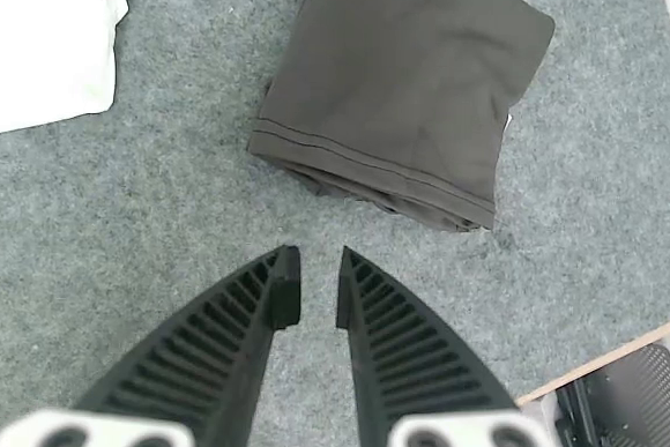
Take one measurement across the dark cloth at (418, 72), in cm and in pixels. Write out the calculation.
Real size ≈ 14.0 cm
Edge pixels: (294, 26), (509, 106)
Apparent size = √((509 - 294)² + (106 - 26)²) = 229 px
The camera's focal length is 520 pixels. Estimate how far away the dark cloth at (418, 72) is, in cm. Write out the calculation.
Depth = focal length · real size / apparent size = 520 · 14.0 / 229 = 31.8 cm
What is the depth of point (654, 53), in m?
0.38
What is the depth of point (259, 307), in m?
0.11
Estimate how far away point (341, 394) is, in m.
0.30
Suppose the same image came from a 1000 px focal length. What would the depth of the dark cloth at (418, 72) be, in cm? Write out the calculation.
Depth = focal length · real size / apparent size = 1000 · 14.0 / 229 = 61.1 cm
